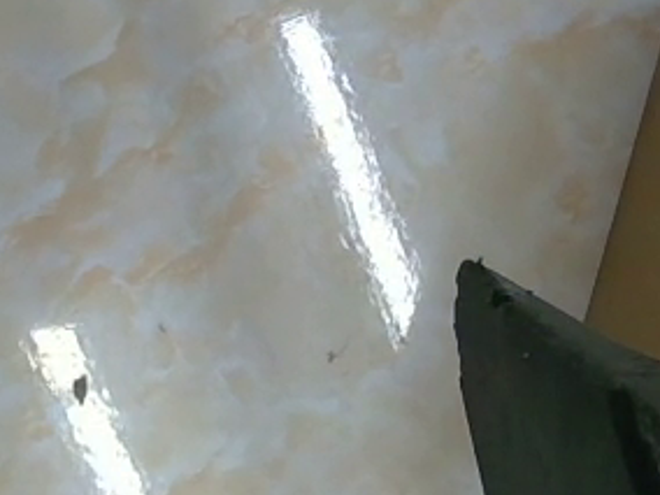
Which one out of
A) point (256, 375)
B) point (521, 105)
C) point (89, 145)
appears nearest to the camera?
point (89, 145)

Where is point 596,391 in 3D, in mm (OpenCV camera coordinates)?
(27, 15, 101)

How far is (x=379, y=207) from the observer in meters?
0.286

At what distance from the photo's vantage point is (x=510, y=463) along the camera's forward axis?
129 millimetres

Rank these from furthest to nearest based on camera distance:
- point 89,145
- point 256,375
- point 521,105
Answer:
point 521,105, point 256,375, point 89,145

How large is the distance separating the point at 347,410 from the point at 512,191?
0.087 meters

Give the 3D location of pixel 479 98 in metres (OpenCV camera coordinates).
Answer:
(0.046, -0.047, 0.293)

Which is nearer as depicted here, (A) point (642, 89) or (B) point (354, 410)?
(B) point (354, 410)

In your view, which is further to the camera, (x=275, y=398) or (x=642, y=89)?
(x=642, y=89)

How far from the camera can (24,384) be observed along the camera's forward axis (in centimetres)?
25.2

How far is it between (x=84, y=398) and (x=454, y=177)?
13.2 cm

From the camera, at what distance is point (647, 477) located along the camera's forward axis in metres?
0.091

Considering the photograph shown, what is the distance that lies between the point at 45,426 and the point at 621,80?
21.4 centimetres

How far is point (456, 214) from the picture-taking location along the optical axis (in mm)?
296

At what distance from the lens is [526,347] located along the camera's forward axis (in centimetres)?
12.1

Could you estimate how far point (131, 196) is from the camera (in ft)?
0.841

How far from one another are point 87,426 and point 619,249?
17.8 centimetres

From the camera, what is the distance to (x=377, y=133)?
0.926 feet

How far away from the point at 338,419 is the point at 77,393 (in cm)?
8.2

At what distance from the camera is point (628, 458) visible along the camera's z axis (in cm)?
9.5

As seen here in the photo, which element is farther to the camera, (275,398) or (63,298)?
(275,398)

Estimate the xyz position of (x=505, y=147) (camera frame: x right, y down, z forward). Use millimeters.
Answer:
(55, -32, 299)

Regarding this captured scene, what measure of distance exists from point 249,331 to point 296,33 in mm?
90
